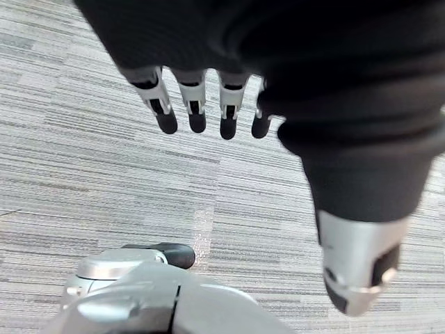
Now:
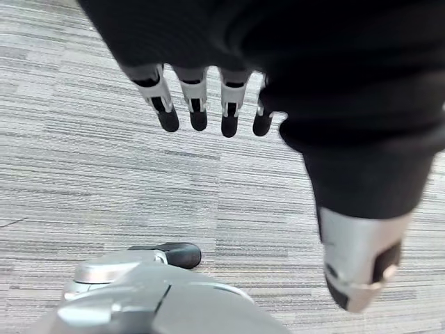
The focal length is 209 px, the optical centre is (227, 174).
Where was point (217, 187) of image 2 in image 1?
[215, 190]
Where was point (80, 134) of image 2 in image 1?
[81, 129]
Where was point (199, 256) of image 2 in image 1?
[193, 258]
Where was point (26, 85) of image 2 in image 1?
[29, 75]
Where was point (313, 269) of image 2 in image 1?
[303, 276]
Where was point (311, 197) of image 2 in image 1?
[305, 205]
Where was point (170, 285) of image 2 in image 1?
[180, 285]
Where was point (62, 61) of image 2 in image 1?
[67, 54]
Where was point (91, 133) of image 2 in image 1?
[92, 129]
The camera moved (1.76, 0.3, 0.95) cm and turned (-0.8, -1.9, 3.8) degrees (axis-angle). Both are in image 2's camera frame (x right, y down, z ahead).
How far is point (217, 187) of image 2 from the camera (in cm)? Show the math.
Match in image 1: (215, 190)
Lens distortion: small
Without the rotation = (215, 190) rotated by (0.8, 1.9, -3.8) degrees = (223, 188)
Shift in x = 223 - 217 = 6 px, too small to triangulate
Depth by eye ≈ 63.6 cm
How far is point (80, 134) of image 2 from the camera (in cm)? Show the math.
Match in image 1: (81, 129)
Lens distortion: small
Without the rotation = (81, 129) rotated by (0.8, 1.9, -3.8) degrees = (88, 136)
Shift in x = 88 - 80 = 8 px, too small to triangulate
Depth by eye ≈ 60.3 cm
